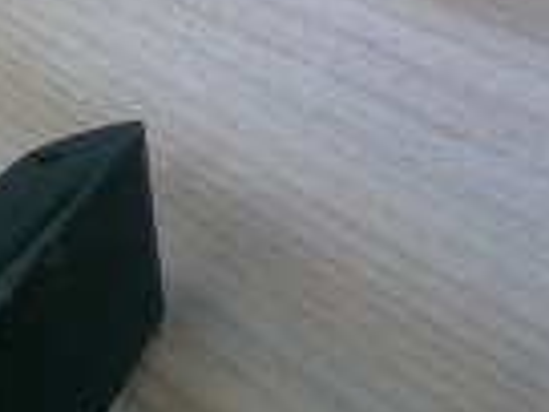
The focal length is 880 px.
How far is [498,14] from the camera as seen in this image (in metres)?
0.115

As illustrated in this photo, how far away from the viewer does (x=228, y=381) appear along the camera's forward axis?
0.102 m

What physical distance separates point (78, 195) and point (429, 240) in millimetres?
44

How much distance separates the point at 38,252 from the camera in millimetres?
69

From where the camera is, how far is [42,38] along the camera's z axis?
0.128m

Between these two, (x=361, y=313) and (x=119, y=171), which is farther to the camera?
(x=361, y=313)

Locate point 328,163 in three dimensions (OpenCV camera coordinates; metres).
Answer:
(0.007, -0.005, 0.110)

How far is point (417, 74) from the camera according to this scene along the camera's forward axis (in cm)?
11.3

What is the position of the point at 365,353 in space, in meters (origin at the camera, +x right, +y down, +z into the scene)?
(0.010, 0.016, 0.100)

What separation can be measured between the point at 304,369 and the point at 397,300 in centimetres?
1.3

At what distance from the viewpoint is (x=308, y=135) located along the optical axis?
0.369 ft

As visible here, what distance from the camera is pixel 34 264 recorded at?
0.068 m

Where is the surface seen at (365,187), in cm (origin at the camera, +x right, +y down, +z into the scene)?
(1.1, -0.2, 10.8)

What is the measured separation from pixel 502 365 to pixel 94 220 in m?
0.047

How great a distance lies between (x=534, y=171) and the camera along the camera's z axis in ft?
0.342

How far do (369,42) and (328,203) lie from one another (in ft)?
0.077

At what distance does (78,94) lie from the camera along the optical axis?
121 mm

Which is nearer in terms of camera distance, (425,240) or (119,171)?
(119,171)

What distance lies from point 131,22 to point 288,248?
4.2 cm
